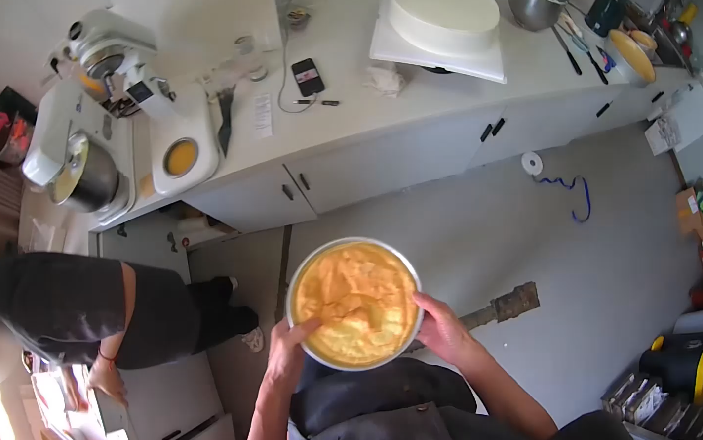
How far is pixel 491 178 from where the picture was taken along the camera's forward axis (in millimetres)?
1544

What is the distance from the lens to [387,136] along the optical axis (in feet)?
3.134

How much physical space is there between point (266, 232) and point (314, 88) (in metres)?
0.946

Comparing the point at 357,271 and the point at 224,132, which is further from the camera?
the point at 224,132

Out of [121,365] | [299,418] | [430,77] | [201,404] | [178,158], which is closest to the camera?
[299,418]

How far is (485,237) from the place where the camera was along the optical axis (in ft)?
5.207

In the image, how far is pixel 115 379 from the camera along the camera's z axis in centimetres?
44.7

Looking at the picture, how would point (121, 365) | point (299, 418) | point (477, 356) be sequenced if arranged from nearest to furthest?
point (477, 356) → point (299, 418) → point (121, 365)

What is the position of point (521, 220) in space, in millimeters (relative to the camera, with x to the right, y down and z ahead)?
(967, 4, 1530)

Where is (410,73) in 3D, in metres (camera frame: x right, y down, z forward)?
(0.177, -0.430, 0.814)

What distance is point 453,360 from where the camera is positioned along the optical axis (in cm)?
43.7

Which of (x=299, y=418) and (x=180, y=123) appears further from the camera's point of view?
(x=180, y=123)

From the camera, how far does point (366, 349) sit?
446 millimetres

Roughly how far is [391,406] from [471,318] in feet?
4.101

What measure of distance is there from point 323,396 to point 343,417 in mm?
80

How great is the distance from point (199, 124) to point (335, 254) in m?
0.642

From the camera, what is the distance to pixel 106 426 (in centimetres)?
41.0

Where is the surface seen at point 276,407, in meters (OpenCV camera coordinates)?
(-0.113, 0.291, 0.396)

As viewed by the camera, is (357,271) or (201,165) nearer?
(357,271)

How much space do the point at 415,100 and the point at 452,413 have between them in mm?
821

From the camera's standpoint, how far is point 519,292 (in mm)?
1404

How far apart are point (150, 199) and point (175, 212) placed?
0.627 m

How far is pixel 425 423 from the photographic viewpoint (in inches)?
11.13
